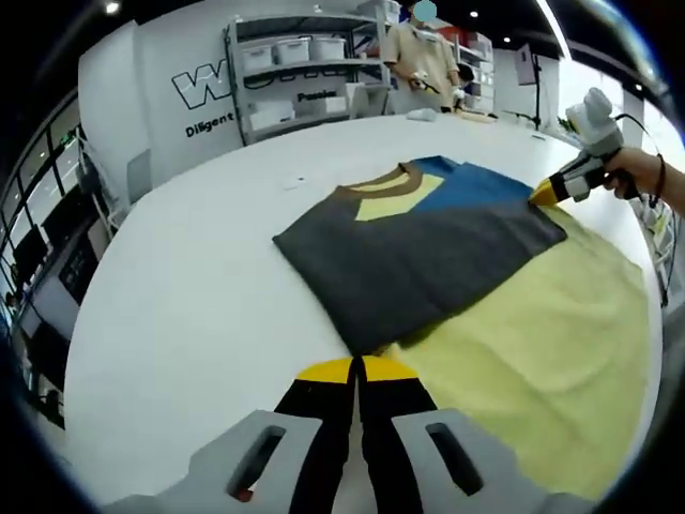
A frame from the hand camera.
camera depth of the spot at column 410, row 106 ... 1109mm
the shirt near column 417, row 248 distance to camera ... 187mm
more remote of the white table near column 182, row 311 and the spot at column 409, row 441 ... the white table near column 182, row 311
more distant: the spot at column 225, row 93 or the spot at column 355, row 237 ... the spot at column 225, row 93
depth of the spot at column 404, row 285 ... 158mm
